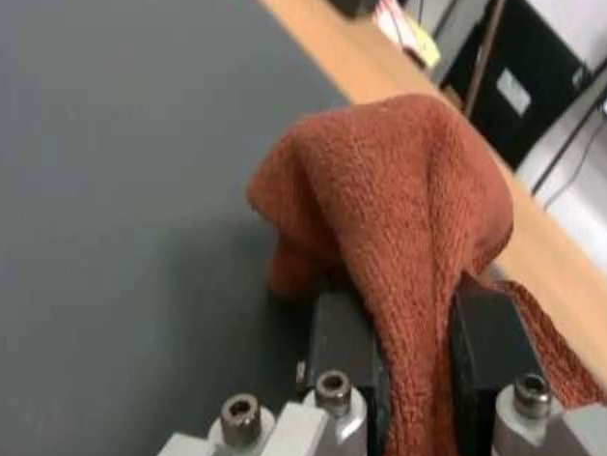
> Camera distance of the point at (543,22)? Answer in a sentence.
By my estimate, the point at (543,22) is 218.8 cm from the camera.
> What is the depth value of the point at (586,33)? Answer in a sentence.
Relative to the camera, the point at (586,33) sits at a depth of 213.8 cm.
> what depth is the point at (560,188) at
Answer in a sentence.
The point at (560,188) lies at roughly 244.5 cm from the camera.
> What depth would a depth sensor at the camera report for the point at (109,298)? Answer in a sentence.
Along the camera's viewing axis, the point at (109,298) is 17.3 cm out.
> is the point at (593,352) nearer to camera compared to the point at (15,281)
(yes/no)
no
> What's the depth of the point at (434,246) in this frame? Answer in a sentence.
The camera is separated from the point at (434,246) by 12.0 cm.
